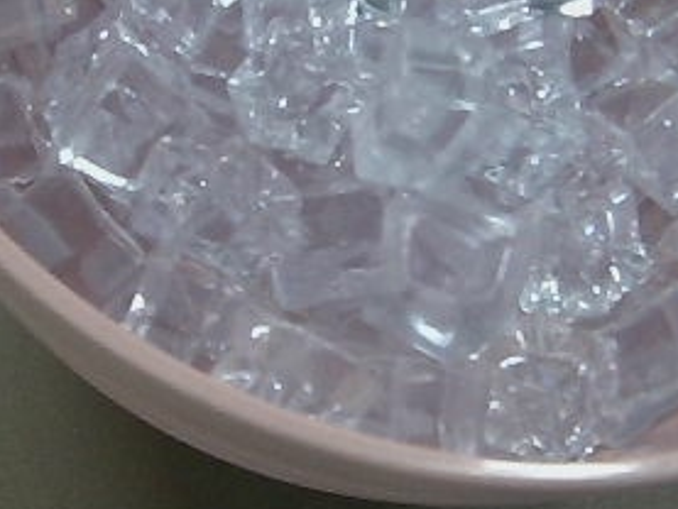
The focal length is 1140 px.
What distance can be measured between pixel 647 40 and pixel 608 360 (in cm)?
7.3

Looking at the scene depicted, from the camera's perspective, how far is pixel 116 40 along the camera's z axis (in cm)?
20.4

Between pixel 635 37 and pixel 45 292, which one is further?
pixel 635 37

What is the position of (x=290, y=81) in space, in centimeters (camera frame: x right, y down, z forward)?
(-0.9, -3.2, 21.4)

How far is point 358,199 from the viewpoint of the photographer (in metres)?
0.209

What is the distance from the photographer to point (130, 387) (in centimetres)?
15.6

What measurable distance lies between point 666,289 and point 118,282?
9.7 cm

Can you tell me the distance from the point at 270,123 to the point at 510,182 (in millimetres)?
46

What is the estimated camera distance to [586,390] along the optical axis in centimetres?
19.6

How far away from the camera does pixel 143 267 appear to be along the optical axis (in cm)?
19.1

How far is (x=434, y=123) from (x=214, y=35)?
45 mm

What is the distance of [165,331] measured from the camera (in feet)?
0.605

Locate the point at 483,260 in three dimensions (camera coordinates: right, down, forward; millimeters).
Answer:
(25, 1, 204)

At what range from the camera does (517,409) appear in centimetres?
19.3

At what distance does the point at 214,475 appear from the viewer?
235 millimetres

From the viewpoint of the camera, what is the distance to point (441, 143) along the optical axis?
21.3 cm

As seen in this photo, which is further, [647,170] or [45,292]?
[647,170]

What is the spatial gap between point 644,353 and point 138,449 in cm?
10.1

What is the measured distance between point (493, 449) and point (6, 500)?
0.098 m

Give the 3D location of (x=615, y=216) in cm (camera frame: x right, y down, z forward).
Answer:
(5.0, -0.7, 21.5)
